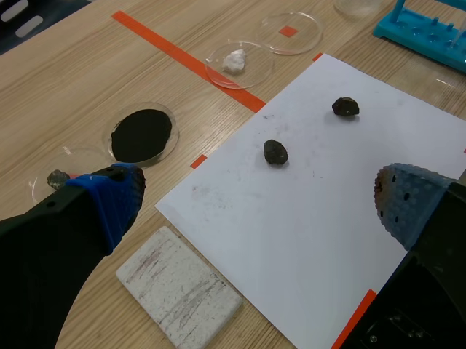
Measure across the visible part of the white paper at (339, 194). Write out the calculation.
Actual size: about 21.1 cm
Opposite edges: (258, 112), (402, 257)
Apparent size = sqrt((402 - 258)^2 + (257 - 112)^2) = 204 px
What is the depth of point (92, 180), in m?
0.09
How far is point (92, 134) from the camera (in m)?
0.35
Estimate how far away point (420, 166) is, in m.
0.29
